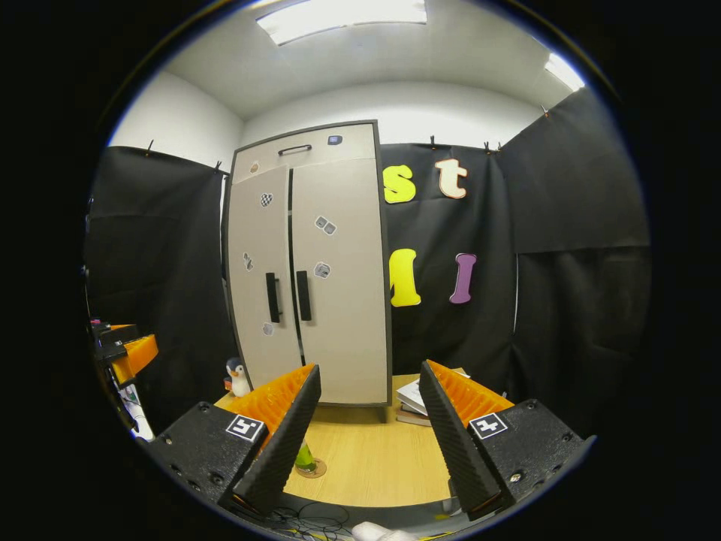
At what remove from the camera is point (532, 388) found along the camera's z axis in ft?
2.442

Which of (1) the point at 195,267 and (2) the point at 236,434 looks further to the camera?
(1) the point at 195,267

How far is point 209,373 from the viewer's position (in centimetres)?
80.6

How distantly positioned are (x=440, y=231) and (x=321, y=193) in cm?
73.1

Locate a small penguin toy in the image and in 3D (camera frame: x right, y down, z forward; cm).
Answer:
[236, 376], at (-50.8, 47.4, 71.4)

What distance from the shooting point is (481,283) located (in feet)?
3.553

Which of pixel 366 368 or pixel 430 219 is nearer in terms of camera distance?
pixel 366 368

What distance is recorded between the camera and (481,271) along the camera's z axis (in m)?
1.083

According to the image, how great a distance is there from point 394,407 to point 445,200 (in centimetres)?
111.4

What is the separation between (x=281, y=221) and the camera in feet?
1.897

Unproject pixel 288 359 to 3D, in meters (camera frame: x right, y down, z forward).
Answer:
(-0.213, 0.291, 0.595)

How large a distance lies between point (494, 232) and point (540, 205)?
35.1 cm

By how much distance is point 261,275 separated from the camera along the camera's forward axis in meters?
0.592

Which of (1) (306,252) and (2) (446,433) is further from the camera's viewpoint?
(1) (306,252)

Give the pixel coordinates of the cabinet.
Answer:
[315,270]

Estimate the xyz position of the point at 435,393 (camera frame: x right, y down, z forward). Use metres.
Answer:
(0.041, 0.074, 0.101)

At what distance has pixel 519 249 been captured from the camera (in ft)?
3.317

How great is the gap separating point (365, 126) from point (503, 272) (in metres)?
1.048

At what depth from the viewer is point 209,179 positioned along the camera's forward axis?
2.684ft

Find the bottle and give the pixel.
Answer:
(305, 457)
